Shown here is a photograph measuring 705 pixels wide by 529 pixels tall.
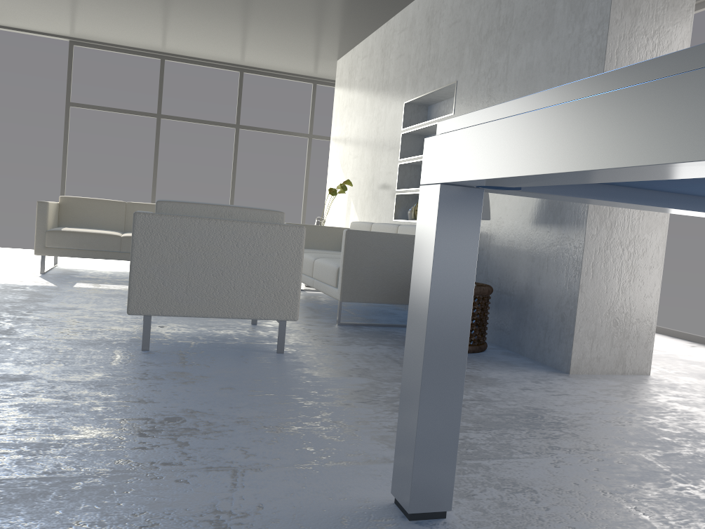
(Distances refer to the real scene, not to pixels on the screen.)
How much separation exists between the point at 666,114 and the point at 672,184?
60cm

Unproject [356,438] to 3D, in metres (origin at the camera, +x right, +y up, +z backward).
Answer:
(0.01, -0.51, -1.81)

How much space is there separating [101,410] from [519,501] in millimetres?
1212

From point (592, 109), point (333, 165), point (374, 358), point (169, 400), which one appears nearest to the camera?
point (592, 109)

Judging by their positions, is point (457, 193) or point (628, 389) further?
point (628, 389)

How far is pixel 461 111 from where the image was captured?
4199mm

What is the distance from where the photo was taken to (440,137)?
4.22 feet

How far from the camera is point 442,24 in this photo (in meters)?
4.57

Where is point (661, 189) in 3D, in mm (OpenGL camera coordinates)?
(678, 164, -1370)

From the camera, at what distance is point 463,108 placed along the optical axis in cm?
418

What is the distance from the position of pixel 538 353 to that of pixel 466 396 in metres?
0.98

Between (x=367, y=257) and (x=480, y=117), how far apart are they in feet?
8.60

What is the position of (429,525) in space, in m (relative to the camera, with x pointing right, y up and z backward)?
(0.16, -0.55, -1.31)

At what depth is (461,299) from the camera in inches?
51.5

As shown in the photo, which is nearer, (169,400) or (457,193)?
(457,193)

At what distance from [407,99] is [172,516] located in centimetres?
438

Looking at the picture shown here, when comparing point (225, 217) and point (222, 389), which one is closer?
point (222, 389)

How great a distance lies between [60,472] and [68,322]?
1.92 meters

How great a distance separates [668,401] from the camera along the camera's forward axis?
2.61 metres

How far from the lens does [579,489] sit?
5.19ft

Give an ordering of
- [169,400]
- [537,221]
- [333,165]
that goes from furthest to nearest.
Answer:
[333,165] → [537,221] → [169,400]

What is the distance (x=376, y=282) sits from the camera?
381cm

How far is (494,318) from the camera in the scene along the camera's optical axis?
3639 mm
